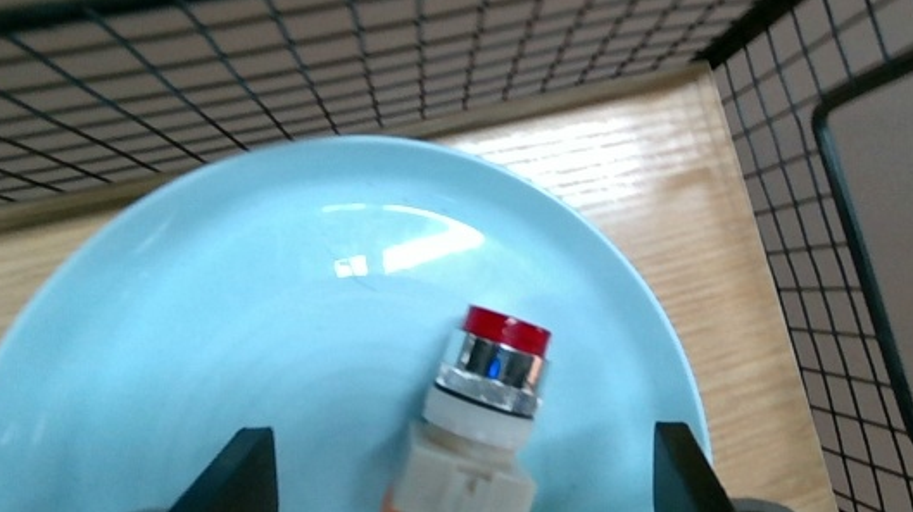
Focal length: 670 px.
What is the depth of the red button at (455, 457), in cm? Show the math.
Actual span: about 3.6 cm
Opposite edges: (408, 442), (534, 484)
Span in pixels = sqrt((534 - 408)^2 + (484 - 442)^2) = 133 px
Distance = focal length * actual span / span in pixels = 670 * 3.6 / 133 = 18.1 cm
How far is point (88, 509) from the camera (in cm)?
18.2
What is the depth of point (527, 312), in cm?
21.4
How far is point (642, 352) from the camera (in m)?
0.213
